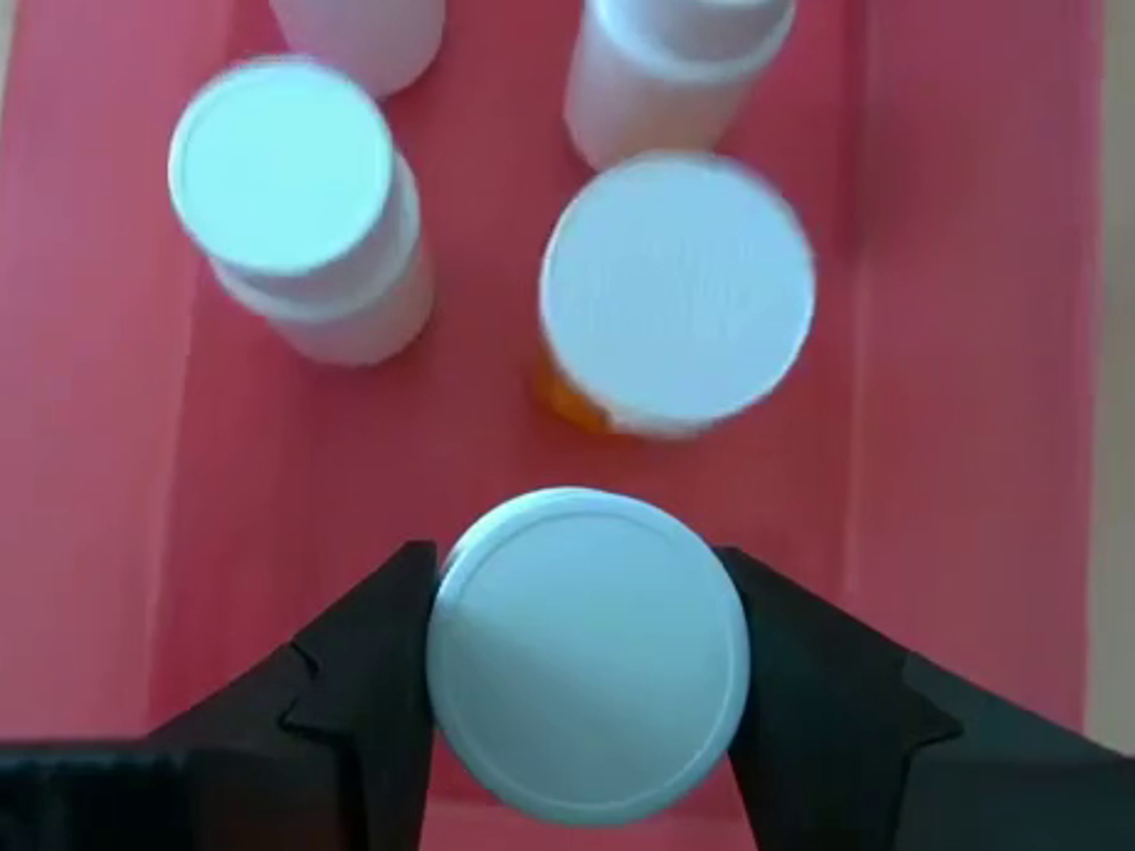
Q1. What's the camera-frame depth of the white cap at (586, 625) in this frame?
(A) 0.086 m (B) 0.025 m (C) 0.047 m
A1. (A)

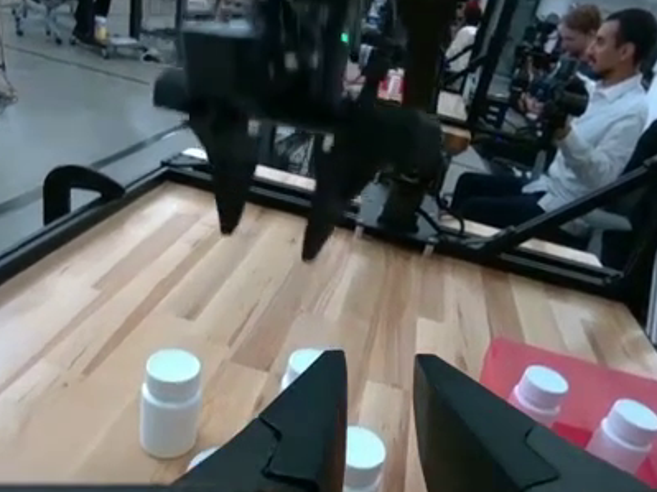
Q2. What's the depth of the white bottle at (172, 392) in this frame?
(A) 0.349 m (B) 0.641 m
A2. (A)

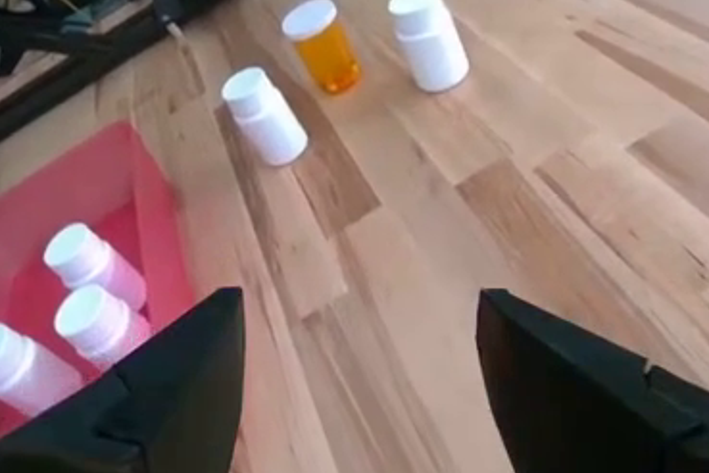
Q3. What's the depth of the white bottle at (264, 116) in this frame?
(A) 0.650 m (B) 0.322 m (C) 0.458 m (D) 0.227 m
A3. (C)

